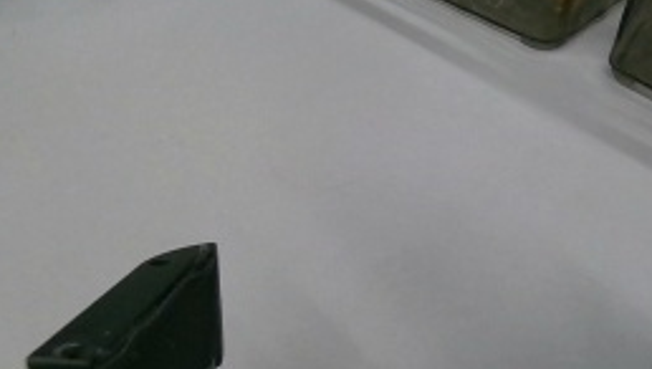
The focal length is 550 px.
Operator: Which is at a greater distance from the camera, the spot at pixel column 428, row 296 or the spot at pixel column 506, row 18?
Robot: The spot at pixel column 506, row 18 is the farther one.
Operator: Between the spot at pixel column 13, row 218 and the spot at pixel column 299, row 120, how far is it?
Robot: I get 0.099 metres.
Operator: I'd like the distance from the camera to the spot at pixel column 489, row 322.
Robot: I'd say 0.139 metres.
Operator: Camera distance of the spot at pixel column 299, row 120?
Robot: Approximately 0.205 metres.
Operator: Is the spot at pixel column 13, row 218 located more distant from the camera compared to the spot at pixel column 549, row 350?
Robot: yep
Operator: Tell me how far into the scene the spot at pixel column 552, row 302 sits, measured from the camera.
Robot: 0.140 metres or so.
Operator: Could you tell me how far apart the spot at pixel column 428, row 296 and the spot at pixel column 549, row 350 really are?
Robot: Around 0.034 metres, point to point.
